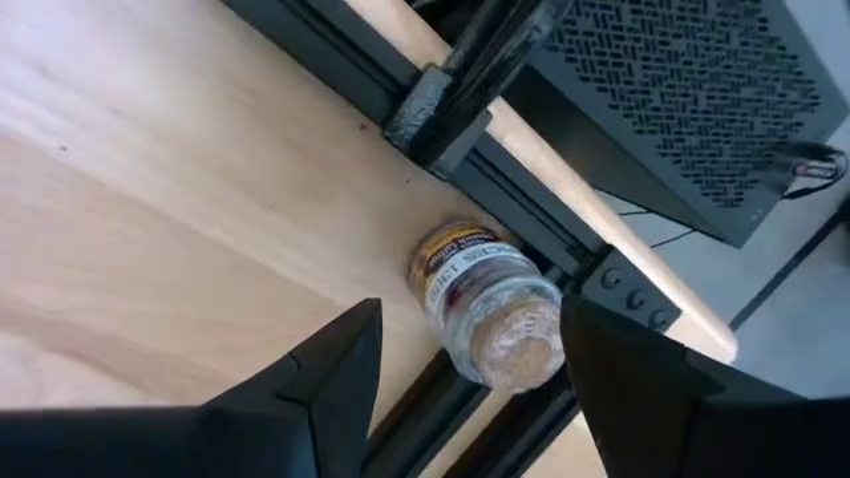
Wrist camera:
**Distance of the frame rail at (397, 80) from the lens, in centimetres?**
approximately 12.3 cm

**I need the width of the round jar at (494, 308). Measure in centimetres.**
approximately 4.0 cm

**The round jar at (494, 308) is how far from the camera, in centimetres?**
approximately 12.8 cm

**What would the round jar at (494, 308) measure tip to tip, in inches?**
approximately 2.6 in

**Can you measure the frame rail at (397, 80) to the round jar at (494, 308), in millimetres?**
approximately 72 mm

